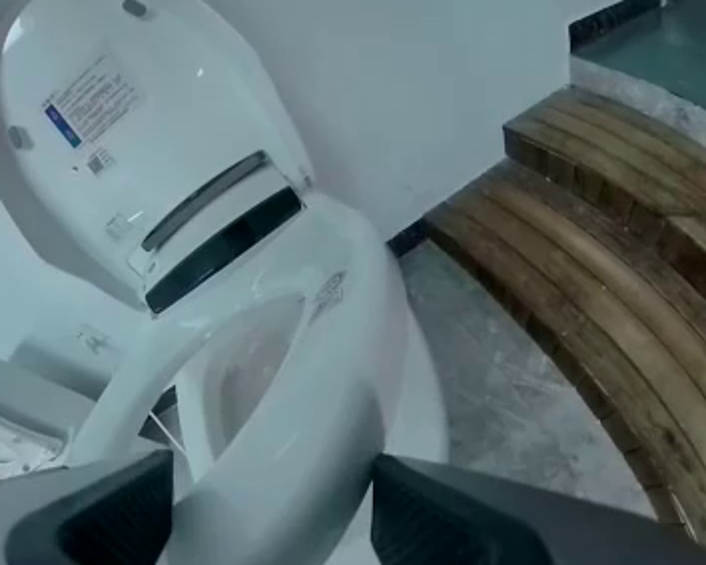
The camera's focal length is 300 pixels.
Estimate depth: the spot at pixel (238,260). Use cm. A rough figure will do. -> Approx. 41 centimetres.
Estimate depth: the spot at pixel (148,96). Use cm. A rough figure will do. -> Approx. 33 centimetres.
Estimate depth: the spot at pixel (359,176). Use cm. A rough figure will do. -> Approx. 72 centimetres.
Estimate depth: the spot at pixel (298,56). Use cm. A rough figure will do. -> Approx. 49 centimetres.
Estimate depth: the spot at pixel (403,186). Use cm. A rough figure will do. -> Approx. 80 centimetres.
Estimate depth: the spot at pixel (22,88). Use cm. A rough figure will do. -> Approx. 23 centimetres.
